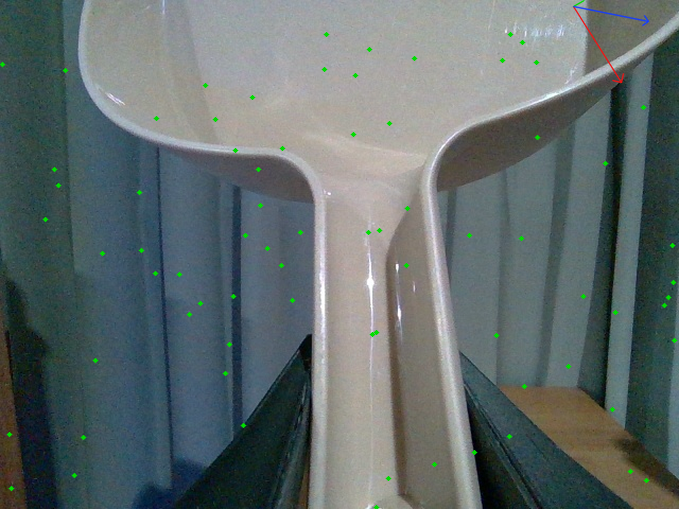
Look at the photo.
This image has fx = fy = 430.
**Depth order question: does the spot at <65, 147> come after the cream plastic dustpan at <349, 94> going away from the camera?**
yep

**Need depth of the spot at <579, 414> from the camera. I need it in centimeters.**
69 cm

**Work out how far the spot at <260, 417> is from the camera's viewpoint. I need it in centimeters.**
7 cm

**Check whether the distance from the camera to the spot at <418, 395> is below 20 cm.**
yep

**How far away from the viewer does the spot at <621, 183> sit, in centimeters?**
65 cm

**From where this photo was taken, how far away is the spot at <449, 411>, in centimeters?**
7 cm

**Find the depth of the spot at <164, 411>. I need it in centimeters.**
77 cm

